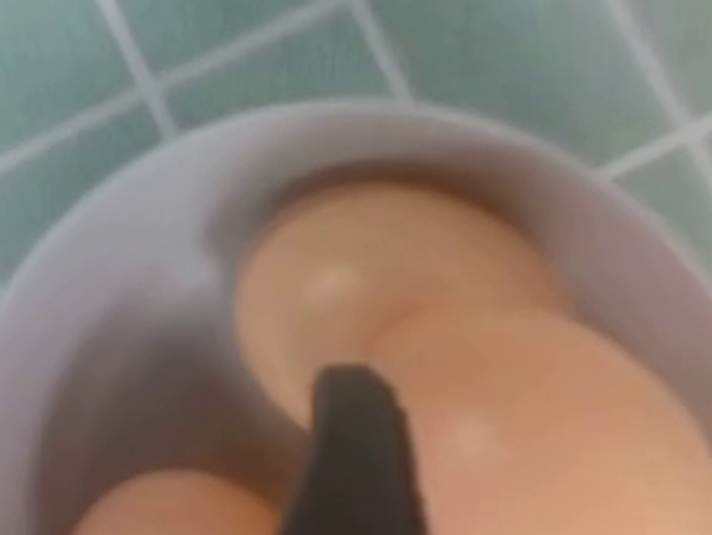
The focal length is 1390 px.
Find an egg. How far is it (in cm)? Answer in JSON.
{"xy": [353, 259], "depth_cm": 19.9}
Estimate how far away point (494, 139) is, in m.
0.202
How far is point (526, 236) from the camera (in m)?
0.208
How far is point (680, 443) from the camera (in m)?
0.175
